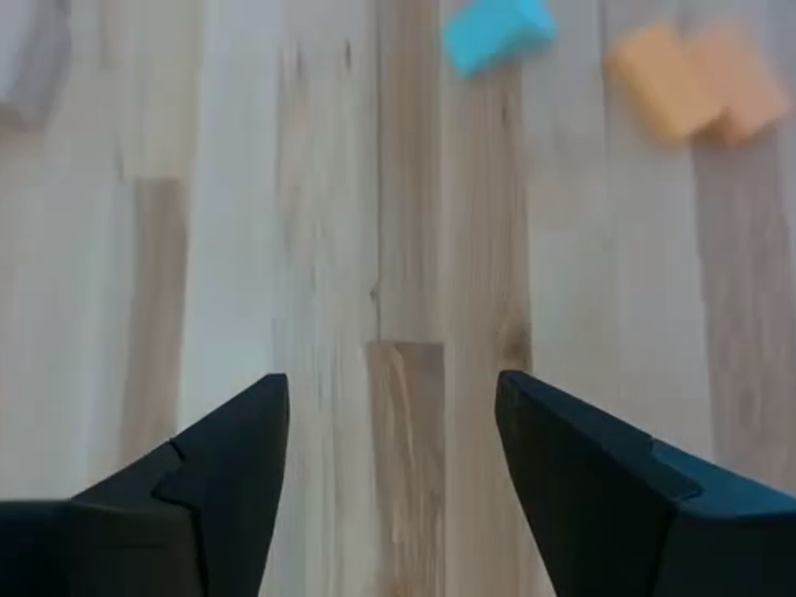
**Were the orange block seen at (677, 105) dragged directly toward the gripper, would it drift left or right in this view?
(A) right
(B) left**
(B)

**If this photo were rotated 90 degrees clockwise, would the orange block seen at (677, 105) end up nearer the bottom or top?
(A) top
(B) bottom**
(B)

